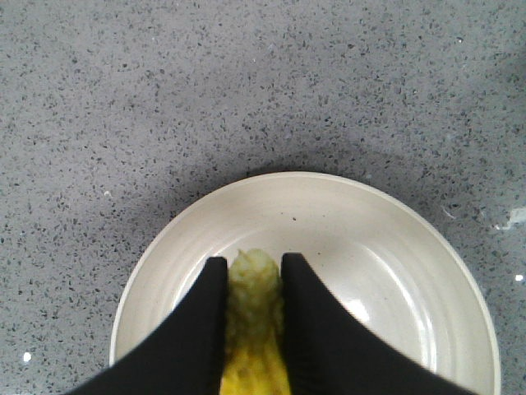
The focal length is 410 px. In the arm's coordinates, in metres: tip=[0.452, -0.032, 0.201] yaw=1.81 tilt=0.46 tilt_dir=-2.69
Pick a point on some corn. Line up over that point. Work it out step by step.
Corn: pixel (255, 370)
Spot straight below the gripper: (253, 282)
Gap right in the image: about 0.002 m
Gap up in the image: about -0.018 m
Image right, in the arm's axes = (cos(yaw), sin(yaw)) = (cos(1.81), sin(1.81)) = (-0.237, 0.972)
Image up, in the arm's axes = (-sin(yaw), cos(yaw)) = (-0.972, -0.237)
Move = gap right * image right + gap up * image up = 0.002 * (-0.237, 0.972) + (-0.018) * (-0.972, -0.237) = (0.017, 0.006) m
New position = tip + move = (0.452, -0.032) + (0.017, 0.006) = (0.469, -0.026) m
Length of the move = sqrt(0.017^2 + 0.006^2) = 0.018 m
Lined up before the move (within 0.02 m)? 0.018 < 0.02, so yes
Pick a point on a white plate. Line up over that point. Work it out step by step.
White plate: pixel (391, 269)
Spot straight below the gripper: (253, 282)
Gap right in the image: about 0.068 m
Gap up in the image: about -0.011 m (measured parallel to the ground, though from here the point appears above the landing spot)
Image right, in the arm's axes = (cos(yaw), sin(yaw)) = (cos(1.81), sin(1.81)) = (-0.237, 0.972)
Image up, in the arm's axes = (-sin(yaw), cos(yaw)) = (-0.972, -0.237)
Move = gap right * image right + gap up * image up = 0.068 * (-0.237, 0.972) + (-0.011) * (-0.972, -0.237) = (-0.005, 0.069) m
New position = tip + move = (0.452, -0.032) + (-0.005, 0.069) = (0.447, 0.037) m
Length of the move = sqrt((-0.005)^2 + 0.069^2) = 0.069 m
Lined up before the move (within 0.02 m)? 0.069 >= 0.02, so no
